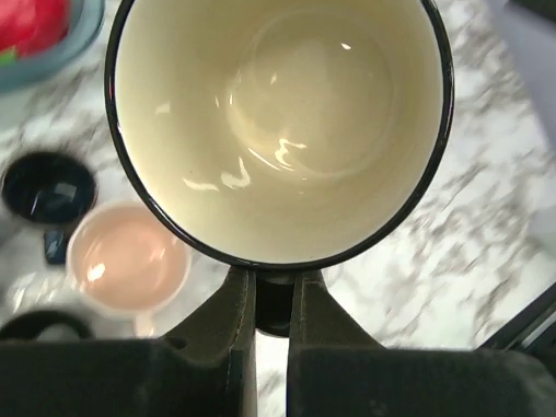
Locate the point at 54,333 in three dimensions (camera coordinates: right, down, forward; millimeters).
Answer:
(-162, 90, 316)

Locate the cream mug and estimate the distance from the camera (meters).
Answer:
(276,95), 0.153 meters

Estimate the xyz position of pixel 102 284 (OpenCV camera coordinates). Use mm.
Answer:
(-156, 67, 389)

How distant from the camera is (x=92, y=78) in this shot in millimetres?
423

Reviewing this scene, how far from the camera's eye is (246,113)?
0.15 metres

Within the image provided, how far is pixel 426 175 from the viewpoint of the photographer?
10.3 cm

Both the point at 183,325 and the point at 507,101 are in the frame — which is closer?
the point at 183,325

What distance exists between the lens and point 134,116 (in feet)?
0.39

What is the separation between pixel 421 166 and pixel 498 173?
0.59 m

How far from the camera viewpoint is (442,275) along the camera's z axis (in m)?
0.54

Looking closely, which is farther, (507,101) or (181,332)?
(507,101)

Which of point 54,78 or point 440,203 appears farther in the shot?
point 440,203

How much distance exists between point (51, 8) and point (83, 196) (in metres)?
0.15

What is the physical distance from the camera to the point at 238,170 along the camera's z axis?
0.15m

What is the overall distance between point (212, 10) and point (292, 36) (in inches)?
1.14

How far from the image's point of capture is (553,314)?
1.982 ft

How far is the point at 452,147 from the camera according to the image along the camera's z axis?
23.24 inches

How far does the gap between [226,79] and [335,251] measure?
73 mm
